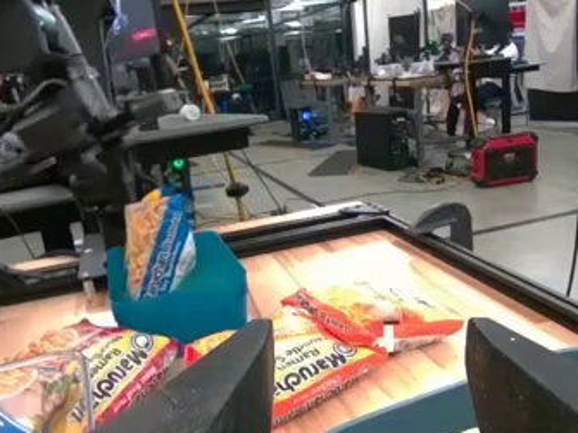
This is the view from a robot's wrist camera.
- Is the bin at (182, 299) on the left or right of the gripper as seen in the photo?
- left
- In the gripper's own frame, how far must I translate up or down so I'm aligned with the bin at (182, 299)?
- down: 0.164 m
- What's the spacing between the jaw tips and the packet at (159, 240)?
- 0.407 m
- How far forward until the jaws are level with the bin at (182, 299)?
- 0.349 m
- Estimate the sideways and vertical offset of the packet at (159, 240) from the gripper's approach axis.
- left: 0.155 m; down: 0.113 m
